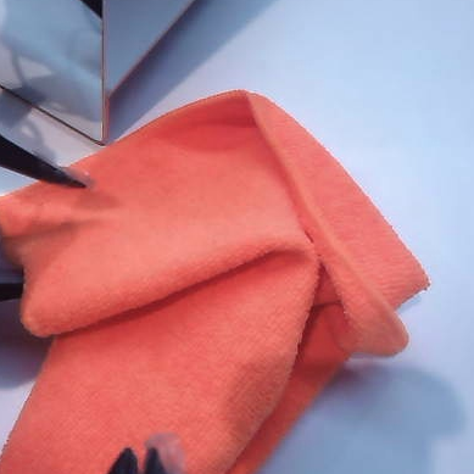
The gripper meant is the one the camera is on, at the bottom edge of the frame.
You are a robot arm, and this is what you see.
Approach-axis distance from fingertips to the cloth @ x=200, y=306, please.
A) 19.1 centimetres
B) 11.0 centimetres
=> B
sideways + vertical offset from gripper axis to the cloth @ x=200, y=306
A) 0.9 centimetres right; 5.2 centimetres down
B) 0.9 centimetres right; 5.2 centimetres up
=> A
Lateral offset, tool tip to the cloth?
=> 0.9 centimetres right
